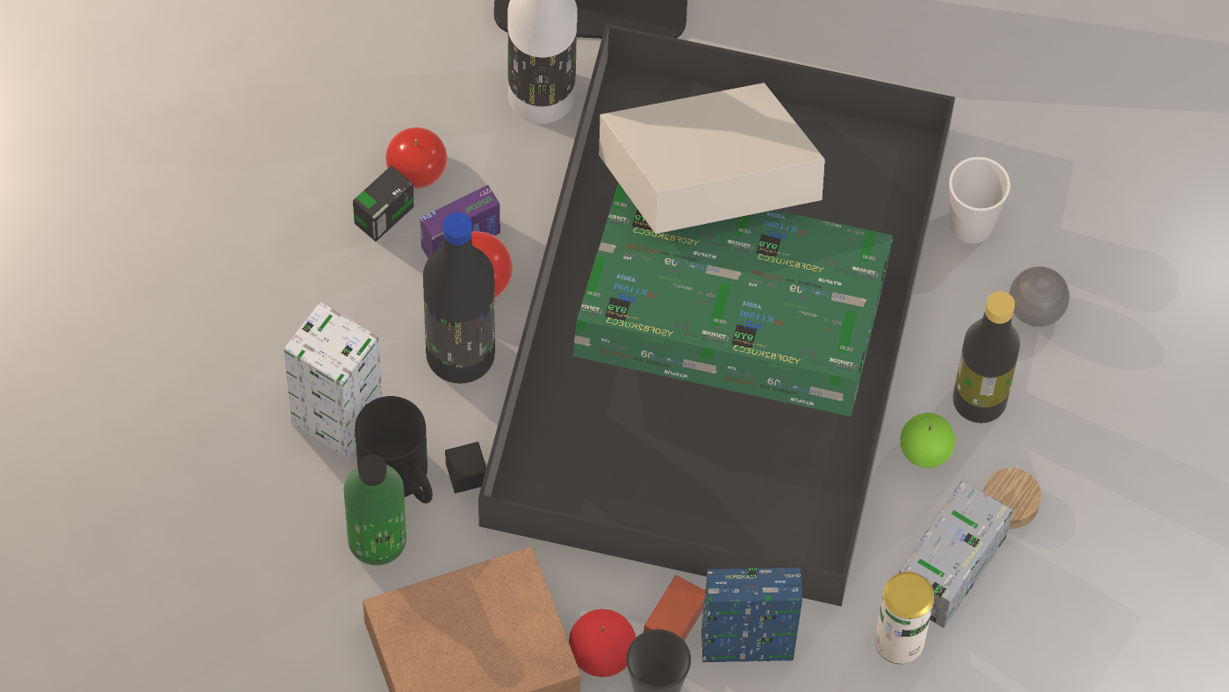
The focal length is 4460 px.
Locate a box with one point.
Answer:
(332, 377)

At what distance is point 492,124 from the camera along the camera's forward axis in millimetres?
5035

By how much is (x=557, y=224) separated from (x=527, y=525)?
350 millimetres

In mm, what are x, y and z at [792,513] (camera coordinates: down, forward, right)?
(181, 4827, 192)

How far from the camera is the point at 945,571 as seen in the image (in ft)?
15.493

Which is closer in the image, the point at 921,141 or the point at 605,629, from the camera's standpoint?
the point at 605,629

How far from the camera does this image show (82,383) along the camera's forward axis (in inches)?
192.18

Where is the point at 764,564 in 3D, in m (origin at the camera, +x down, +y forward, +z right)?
(0.231, 4.731, 0.159)

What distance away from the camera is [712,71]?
5.041 meters

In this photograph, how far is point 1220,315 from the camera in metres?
4.947

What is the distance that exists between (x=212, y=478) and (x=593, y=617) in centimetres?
45.7

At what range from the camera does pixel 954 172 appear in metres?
4.910

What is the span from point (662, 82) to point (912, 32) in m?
0.295

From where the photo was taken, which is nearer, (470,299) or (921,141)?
(470,299)

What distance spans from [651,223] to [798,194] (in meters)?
0.170

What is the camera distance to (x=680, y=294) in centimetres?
482.9

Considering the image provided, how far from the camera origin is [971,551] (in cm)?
473.3
